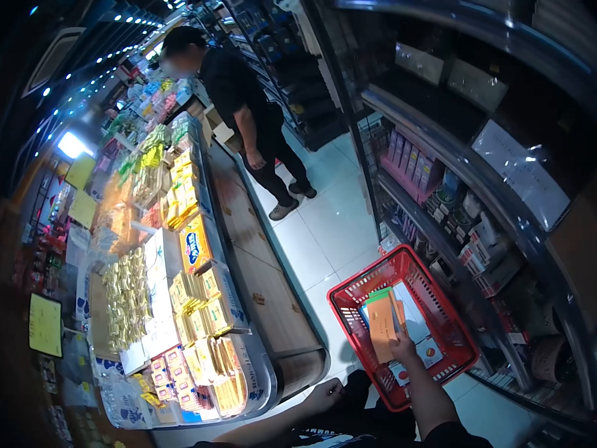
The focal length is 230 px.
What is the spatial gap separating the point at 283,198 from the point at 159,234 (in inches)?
35.47

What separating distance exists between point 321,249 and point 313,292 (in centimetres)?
32.3

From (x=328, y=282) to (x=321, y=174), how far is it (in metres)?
0.876

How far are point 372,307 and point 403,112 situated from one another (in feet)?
2.195

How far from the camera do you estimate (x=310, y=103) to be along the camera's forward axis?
168.6cm

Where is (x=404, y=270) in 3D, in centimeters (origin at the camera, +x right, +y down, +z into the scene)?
(38.2, 16.9, 76.1)

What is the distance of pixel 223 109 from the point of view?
0.915 meters

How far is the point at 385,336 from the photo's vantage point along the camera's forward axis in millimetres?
644

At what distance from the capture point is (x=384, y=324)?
69.1 cm

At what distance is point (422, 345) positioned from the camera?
0.636 meters

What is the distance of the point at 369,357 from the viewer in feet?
1.970

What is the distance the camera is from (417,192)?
0.592 m

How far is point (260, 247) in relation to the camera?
144.8 cm

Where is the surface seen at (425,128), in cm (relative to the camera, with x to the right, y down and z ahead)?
(21.8, -16.8, 32.9)

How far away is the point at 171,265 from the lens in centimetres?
84.1

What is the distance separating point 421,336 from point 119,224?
1.432 m

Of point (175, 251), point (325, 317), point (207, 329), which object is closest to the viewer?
point (207, 329)

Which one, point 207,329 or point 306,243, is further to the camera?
point 306,243

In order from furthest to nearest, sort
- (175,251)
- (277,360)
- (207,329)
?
(175,251) > (277,360) > (207,329)

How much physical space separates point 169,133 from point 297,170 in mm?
1130

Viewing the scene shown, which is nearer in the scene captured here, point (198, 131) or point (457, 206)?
point (457, 206)

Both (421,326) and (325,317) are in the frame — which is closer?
(421,326)

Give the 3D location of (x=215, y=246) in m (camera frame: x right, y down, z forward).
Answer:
(-0.369, 0.097, 0.971)
